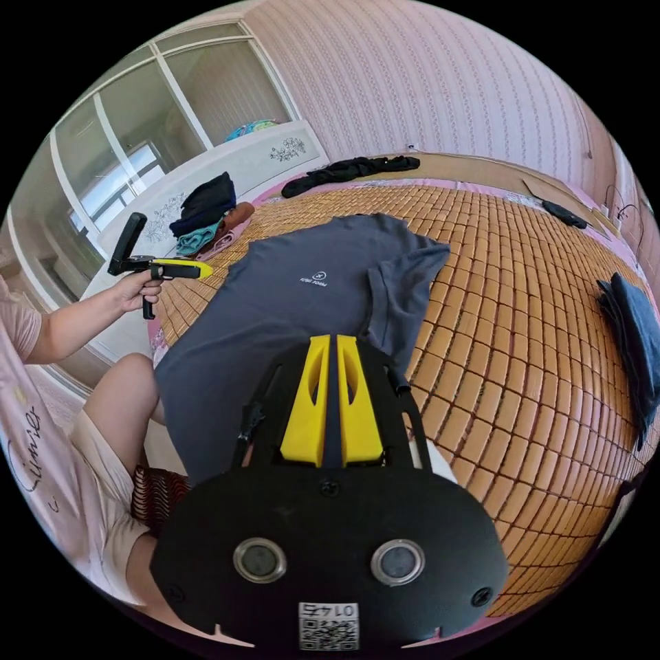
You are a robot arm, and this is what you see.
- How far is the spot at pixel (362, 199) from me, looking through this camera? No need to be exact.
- Around 0.56 m.
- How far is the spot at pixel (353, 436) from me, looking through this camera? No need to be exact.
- Around 0.06 m.
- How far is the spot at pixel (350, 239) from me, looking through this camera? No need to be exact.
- Around 0.40 m.
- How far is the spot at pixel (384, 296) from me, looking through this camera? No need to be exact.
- Around 0.27 m.
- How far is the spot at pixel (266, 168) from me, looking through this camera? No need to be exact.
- Around 1.11 m.
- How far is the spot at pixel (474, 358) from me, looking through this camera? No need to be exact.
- Around 0.18 m.
